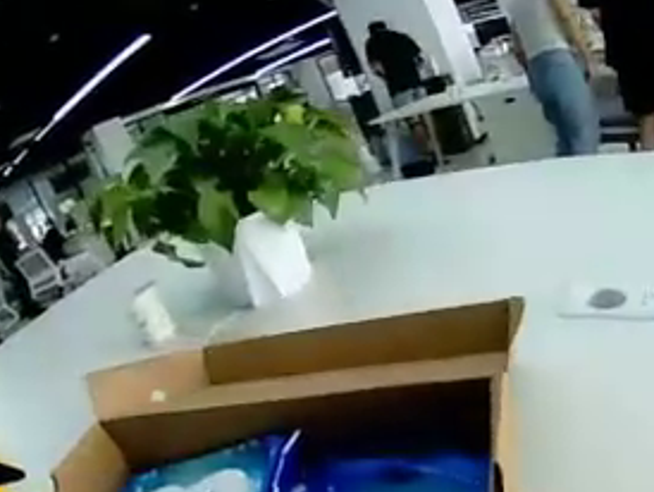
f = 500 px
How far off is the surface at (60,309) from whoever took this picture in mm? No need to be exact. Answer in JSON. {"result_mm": 1391}
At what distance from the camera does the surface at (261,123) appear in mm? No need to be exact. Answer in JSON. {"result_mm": 639}
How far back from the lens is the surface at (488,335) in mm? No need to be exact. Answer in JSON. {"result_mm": 376}
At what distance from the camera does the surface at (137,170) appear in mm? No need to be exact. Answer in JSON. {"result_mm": 639}
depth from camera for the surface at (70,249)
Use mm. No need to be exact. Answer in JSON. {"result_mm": 5016}
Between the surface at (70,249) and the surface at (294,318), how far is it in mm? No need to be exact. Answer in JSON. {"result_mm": 5179}
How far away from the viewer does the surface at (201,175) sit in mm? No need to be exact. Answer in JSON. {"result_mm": 606}
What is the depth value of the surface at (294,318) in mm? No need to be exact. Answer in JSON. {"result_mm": 615}
